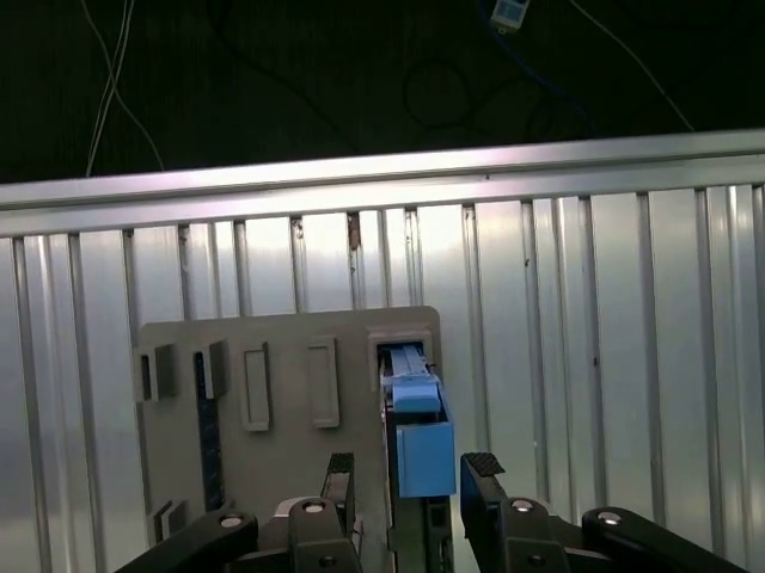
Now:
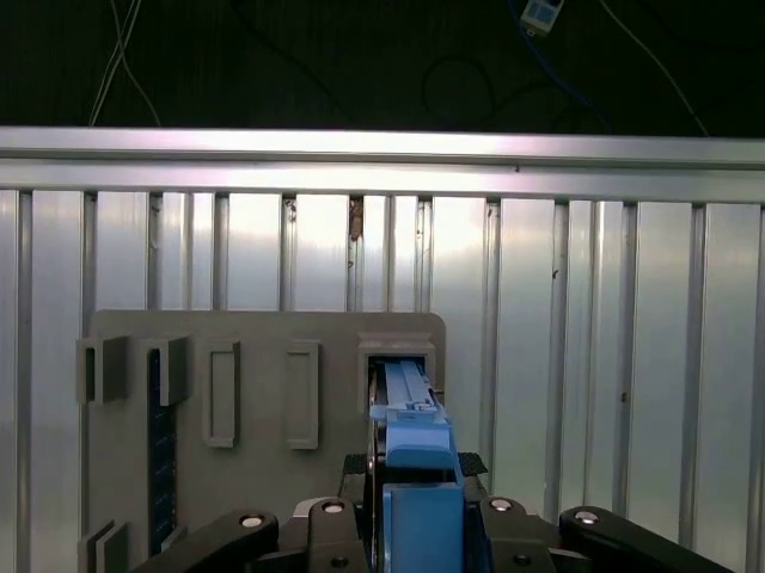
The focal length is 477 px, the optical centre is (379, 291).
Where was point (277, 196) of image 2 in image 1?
[286, 218]
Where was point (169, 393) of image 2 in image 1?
[212, 388]
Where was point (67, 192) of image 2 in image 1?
[108, 231]
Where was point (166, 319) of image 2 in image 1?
[203, 327]
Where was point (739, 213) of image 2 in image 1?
[677, 197]
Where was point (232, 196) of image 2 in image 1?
[247, 222]
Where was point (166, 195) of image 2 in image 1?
[192, 226]
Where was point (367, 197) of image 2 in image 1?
[362, 212]
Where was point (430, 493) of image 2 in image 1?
[427, 429]
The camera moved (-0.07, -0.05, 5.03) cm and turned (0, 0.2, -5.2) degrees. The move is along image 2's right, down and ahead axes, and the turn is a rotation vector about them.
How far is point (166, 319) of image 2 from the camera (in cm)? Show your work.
Same point in image 1: (203, 327)
Lens distortion: small
With the camera's turn undone = (203, 327) rotated by (0, -0.2, 5.2) degrees = (199, 311)
Shift in x = 199 - 166 = 33 px
Pixels from centre = 199 - 379 = -180 px
Depth = (focal length * move right - pixels from centre * move ahead) / shift = (477 * (-0.07) - (-180) * 5.03) / 33 = (-33.39 - (-905.4)) / 33 = 872.01 / 33 = 26.4 cm
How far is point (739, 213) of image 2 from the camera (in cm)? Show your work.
Same point in image 1: (677, 197)
Lens distortion: small
With the camera's turn undone = (677, 197) rotated by (0, -0.2, 5.2) degrees = (682, 224)
Shift in x = 682 - 739 = -57 px
Pixels from centre = 682 - 379 = 303 px
Depth = (focal length * move right - pixels from centre * move ahead) / shift = (477 * (-0.07) - 303 * 5.03) / (-57) = (-33.39 - 1524.09) / (-57) = -1557.48 / (-57) = 27.3 cm
